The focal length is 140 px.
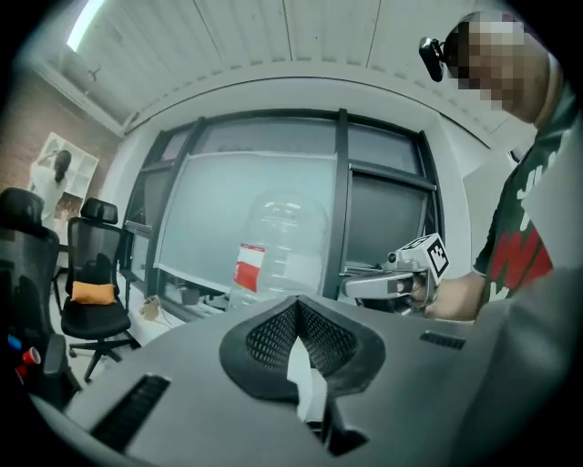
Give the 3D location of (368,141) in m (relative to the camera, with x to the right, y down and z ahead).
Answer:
(0.697, -0.831, 1.047)

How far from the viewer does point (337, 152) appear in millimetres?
964

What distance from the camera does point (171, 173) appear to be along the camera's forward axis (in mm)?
1095

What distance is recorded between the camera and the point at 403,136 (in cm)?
102.1

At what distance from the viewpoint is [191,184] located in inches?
45.49

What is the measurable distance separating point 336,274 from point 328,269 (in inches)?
2.36

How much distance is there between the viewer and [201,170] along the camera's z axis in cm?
117.0

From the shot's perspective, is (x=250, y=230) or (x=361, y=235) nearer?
(x=250, y=230)

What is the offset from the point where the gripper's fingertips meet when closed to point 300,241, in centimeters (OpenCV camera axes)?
(1.0, -2.9, 24.2)

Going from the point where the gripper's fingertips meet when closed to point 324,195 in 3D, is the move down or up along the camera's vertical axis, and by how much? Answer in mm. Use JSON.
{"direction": "up", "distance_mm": 320}

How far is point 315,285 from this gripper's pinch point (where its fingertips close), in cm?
27.7

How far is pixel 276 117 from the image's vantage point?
1179 millimetres

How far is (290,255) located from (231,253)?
2.663 ft

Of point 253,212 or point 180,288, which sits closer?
point 253,212

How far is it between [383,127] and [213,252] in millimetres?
1949

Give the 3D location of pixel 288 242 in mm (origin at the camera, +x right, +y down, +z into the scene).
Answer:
(-12, 26, 337)

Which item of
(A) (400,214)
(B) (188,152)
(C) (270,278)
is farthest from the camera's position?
(B) (188,152)

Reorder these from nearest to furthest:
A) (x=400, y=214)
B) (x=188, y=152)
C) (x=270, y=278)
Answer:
(x=270, y=278) → (x=400, y=214) → (x=188, y=152)

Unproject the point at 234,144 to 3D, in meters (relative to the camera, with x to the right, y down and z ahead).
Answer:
(-0.584, -0.872, 1.183)

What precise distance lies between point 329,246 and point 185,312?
1362 mm

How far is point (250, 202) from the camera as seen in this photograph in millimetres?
1043

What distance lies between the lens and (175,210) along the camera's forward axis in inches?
44.57

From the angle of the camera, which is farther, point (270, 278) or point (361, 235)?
point (361, 235)

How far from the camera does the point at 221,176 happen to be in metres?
1.122

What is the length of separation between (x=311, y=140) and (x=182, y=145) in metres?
1.418

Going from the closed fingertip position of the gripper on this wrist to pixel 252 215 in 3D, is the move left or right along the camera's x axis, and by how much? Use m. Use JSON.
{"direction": "left", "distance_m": 0.115}

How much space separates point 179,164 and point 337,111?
5.617ft
